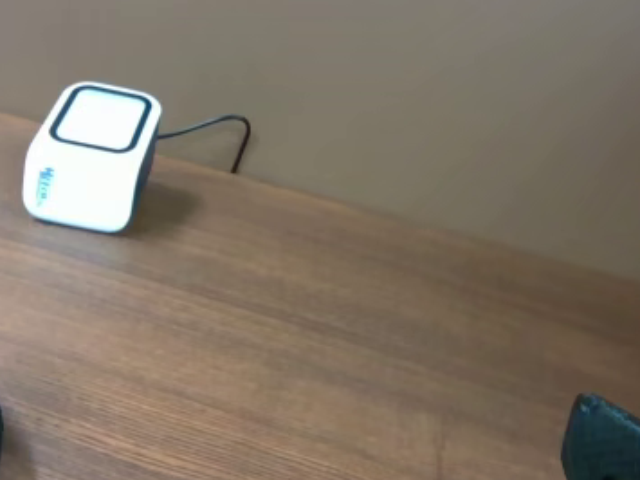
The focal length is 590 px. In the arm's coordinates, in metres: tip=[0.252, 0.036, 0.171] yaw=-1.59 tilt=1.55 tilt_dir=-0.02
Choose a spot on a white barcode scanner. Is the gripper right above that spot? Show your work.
White barcode scanner: at (94, 143)
Where the gripper would land: below the image
Error right in the image ≈ -0.135 m
Error up in the image ≈ 0.374 m
Image right, in the arm's axes = (cos(yaw), sin(yaw)) = (cos(-1.59), sin(-1.59)) = (-0.019, -1.000)
Image up, in the arm's axes = (-sin(yaw), cos(yaw)) = (1.000, -0.019)
Move = error right · image right + error up · image up = -0.135 · (-0.019, -1.000) + 0.374 · (1.000, -0.019) = (0.377, 0.128) m
Goal = tip + move = (0.252, 0.036) + (0.377, 0.128) = (0.629, 0.164) m
Distance to move = √(0.377² + 0.128²) = 0.398 m
Lined up (within 0.02 m)? 0.398 ≥ 0.02, so no
